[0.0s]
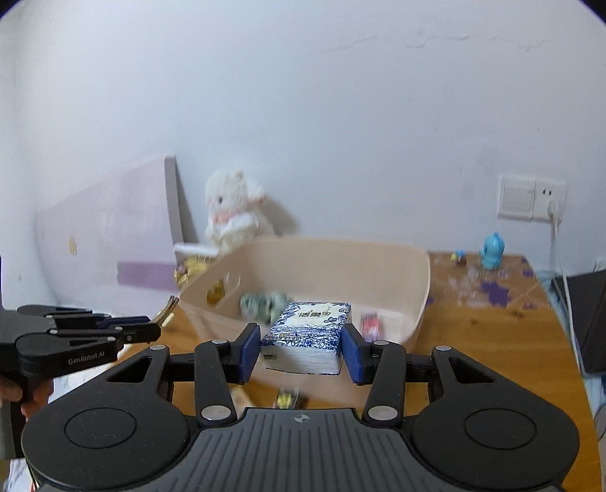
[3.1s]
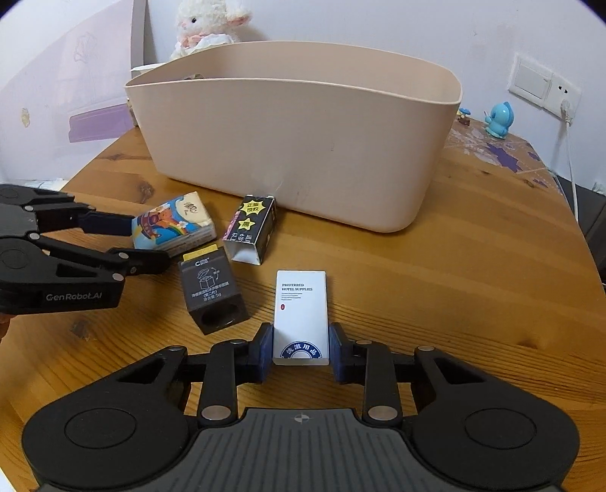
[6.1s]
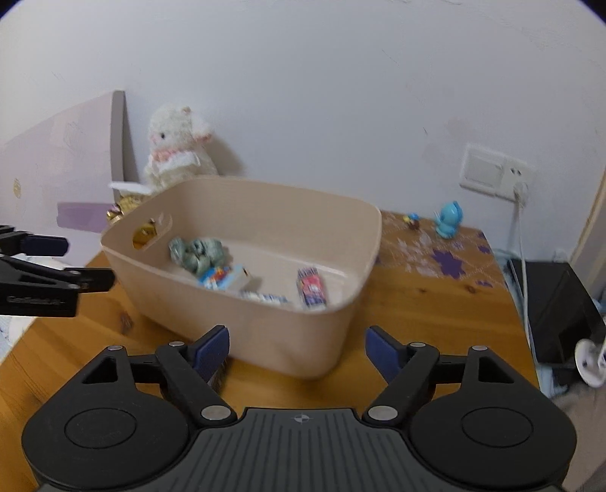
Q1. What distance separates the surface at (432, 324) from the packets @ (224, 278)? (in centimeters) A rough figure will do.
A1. 27 centimetres

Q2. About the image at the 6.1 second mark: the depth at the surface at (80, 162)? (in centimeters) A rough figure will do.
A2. 57 centimetres

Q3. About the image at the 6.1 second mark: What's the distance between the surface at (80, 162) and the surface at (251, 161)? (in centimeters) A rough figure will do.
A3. 51 centimetres

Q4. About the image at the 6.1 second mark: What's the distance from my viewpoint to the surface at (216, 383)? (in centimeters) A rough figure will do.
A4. 26 centimetres

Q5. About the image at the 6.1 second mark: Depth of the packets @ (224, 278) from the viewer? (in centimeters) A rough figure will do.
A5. 34 centimetres

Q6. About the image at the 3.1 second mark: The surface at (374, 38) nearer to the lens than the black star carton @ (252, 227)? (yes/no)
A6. no

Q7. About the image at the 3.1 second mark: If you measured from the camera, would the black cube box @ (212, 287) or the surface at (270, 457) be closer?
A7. the surface at (270, 457)

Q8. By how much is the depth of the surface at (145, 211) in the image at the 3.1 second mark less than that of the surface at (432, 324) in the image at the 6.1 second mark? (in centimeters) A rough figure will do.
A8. 8 centimetres

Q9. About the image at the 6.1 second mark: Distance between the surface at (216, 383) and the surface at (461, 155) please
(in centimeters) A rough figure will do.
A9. 56 centimetres

